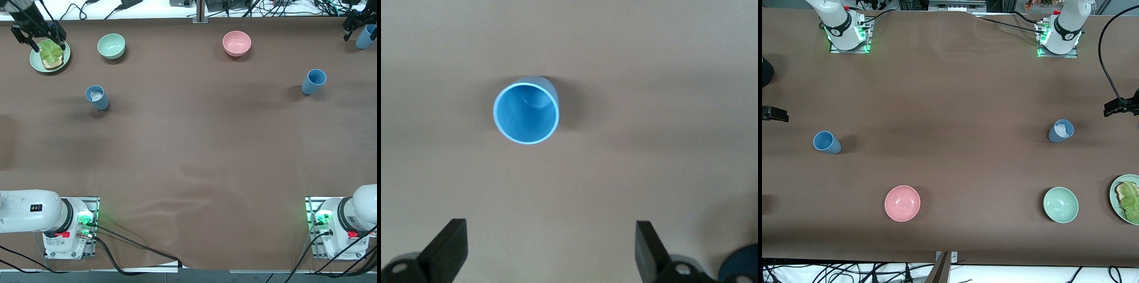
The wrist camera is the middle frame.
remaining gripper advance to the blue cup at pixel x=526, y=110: 28 cm
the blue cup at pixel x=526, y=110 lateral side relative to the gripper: left
